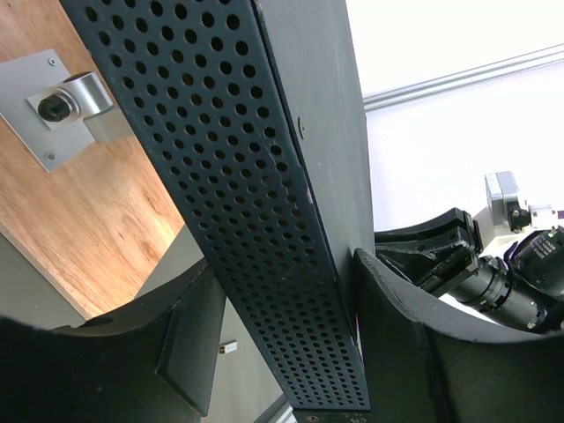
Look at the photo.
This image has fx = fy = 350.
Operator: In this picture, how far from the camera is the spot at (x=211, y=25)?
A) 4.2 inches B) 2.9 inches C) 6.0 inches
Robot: B
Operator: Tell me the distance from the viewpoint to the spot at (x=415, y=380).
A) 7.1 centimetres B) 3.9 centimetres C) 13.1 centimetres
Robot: A
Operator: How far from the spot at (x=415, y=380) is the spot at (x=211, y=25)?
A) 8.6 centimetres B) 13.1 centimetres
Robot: A
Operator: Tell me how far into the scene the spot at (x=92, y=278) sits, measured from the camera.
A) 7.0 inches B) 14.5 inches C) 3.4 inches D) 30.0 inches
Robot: B
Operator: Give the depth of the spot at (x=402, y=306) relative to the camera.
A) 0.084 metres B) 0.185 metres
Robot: A
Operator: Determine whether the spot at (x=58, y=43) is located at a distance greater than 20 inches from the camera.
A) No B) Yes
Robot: A
